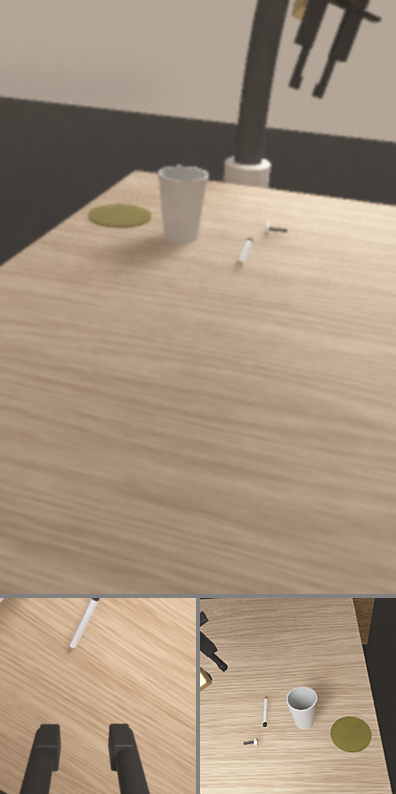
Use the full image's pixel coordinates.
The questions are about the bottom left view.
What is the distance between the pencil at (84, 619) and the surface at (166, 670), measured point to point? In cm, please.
13.2 centimeters.
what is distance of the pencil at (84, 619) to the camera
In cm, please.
32.0 centimeters.
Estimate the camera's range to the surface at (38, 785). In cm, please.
9.5 centimeters.
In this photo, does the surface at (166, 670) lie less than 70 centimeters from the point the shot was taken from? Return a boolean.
True
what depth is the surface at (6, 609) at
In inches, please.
13.9 inches.
